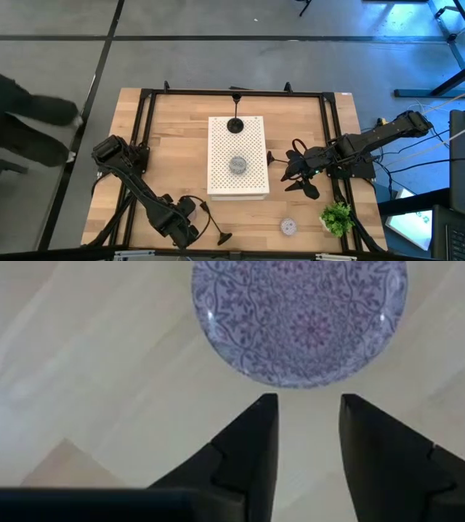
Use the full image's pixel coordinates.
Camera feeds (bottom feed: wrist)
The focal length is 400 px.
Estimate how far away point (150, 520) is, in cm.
3.5
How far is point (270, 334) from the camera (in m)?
0.122
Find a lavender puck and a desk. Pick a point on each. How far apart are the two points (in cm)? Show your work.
Lavender puck: pixel (300, 280), depth ~ 11.8 cm
Desk: pixel (21, 264), depth ~ 15.4 cm
Gap across the image ~ 10.7 cm
Depth gap = 15.4 - 11.8 = 3.6 cm
Distance = sqrt(gap across the image**2 + depth gap**2) = sqrt(10.7**2 + 3.6**2) = 11.3 cm
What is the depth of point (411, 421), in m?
0.179
